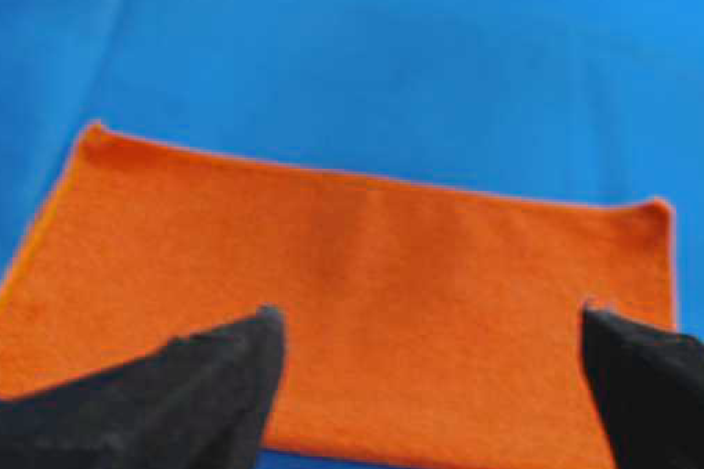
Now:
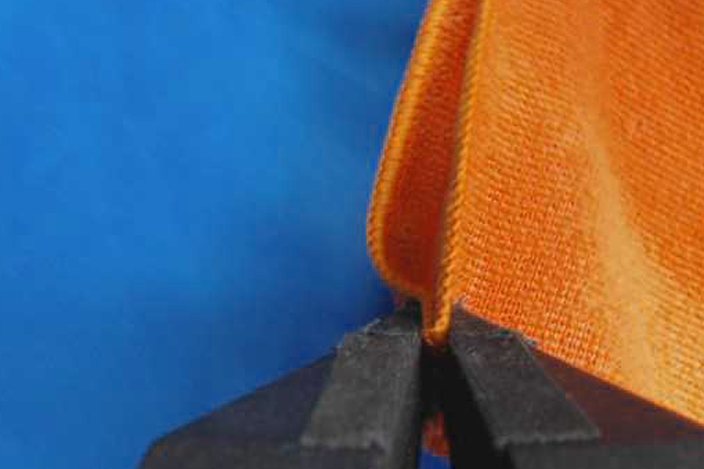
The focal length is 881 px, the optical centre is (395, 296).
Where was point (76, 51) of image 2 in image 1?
out of view
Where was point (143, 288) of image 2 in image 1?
out of view
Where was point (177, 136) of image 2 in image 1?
out of view
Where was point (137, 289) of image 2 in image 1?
out of view
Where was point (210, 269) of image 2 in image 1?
out of view
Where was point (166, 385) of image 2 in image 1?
out of view
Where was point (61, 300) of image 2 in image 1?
out of view
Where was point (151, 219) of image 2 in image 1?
out of view
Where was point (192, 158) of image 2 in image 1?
out of view
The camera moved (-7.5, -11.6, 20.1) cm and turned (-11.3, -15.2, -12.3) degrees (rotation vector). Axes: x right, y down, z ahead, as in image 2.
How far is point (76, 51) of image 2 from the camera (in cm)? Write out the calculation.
Same point in image 1: out of view, so can't triangulate
Estimated depth ≈ 24.2 cm
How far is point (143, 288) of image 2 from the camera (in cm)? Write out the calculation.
Same point in image 1: out of view, so can't triangulate
Estimated depth ≈ 21.6 cm
